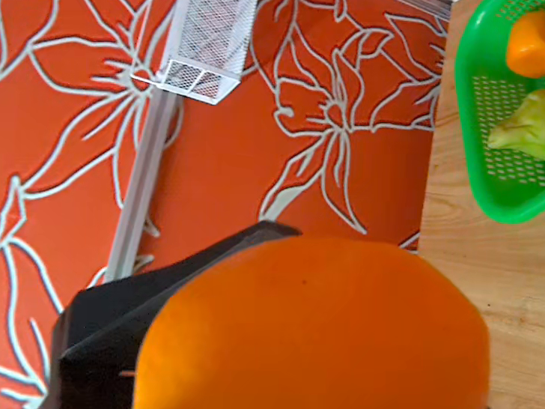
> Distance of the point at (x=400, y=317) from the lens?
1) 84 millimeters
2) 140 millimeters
1
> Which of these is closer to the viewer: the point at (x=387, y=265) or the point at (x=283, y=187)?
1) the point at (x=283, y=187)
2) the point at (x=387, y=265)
2
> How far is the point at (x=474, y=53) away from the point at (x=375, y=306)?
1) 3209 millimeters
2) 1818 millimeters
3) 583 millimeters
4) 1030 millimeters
3
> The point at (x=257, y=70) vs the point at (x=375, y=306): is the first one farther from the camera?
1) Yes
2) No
1
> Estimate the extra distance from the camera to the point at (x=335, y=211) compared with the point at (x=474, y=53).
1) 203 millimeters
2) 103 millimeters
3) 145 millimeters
1
